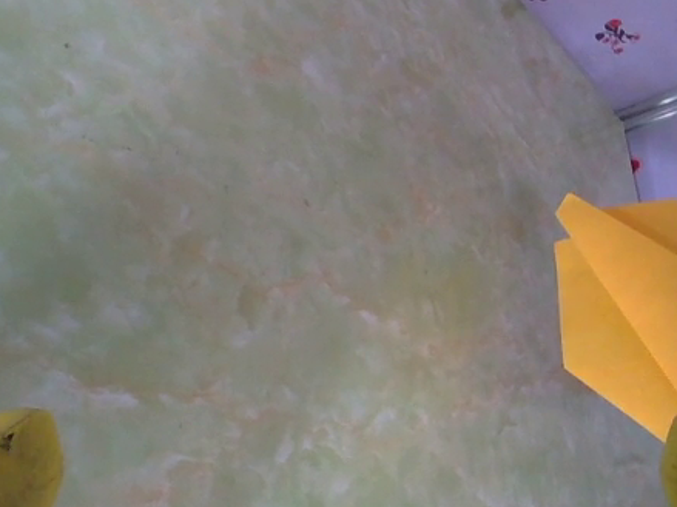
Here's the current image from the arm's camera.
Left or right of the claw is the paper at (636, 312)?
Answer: right
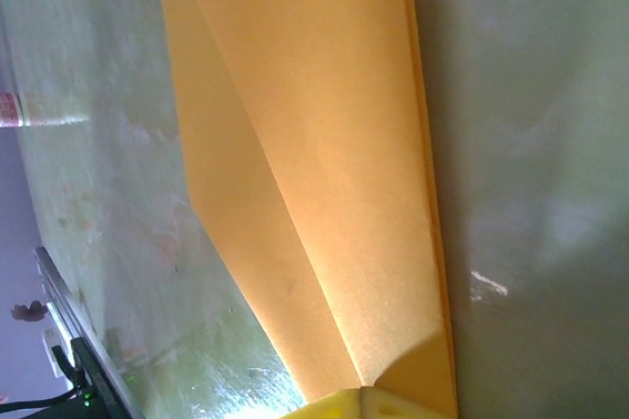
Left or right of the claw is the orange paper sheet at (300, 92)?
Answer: left
